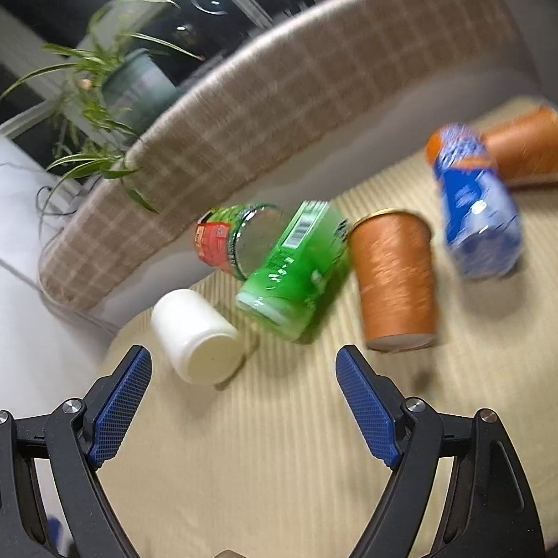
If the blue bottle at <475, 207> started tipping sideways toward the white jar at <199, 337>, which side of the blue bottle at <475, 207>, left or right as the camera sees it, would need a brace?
left
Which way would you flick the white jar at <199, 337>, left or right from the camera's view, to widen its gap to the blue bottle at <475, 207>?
left
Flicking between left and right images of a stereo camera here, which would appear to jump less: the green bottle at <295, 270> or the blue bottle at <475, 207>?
the green bottle
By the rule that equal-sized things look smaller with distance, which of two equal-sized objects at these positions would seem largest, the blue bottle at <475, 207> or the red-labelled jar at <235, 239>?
the blue bottle
